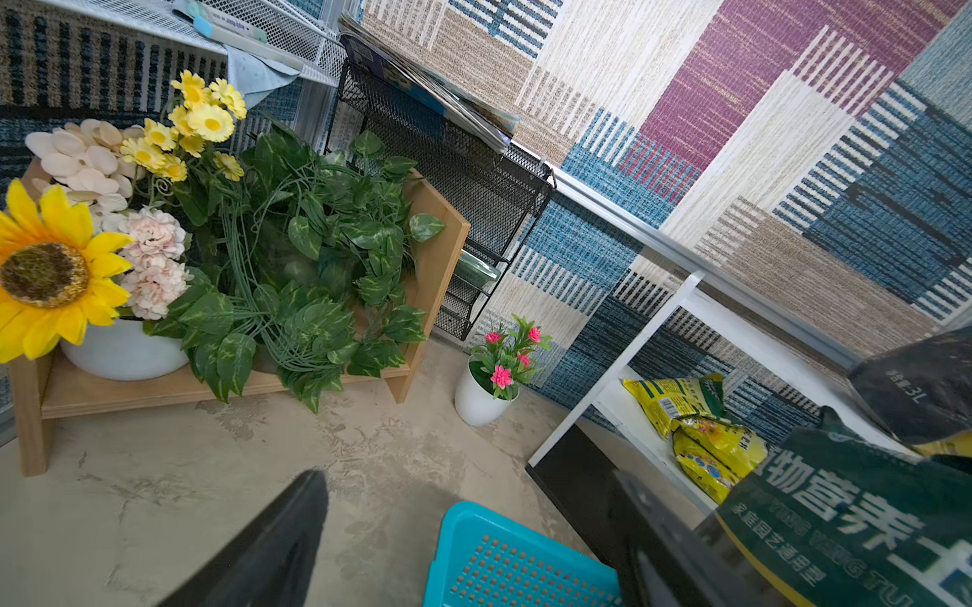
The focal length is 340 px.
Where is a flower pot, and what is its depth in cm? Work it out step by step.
Pixel: (481, 409)
Edge pixels: (458, 384), (499, 416)
Size in pixels = √((499 − 458)² + (416 − 384)²) = 52 px
Real size ≈ 8.4 cm
Depth = focal length × real size / size in pixels = 340 × 8.4 / 52 = 54.9 cm
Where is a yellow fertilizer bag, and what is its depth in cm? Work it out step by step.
Pixel: (670, 399)
Edge pixels: (642, 409), (722, 403)
Size in pixels = √((722 − 642)² + (409 − 403)²) = 80 px
Real size ≈ 11.5 cm
Depth = focal length × real size / size in pixels = 340 × 11.5 / 80 = 48.9 cm
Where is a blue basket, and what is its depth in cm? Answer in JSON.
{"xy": [497, 565], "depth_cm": 33.9}
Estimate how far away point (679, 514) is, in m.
0.66
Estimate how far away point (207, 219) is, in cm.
29.8
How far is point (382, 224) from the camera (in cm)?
36.8
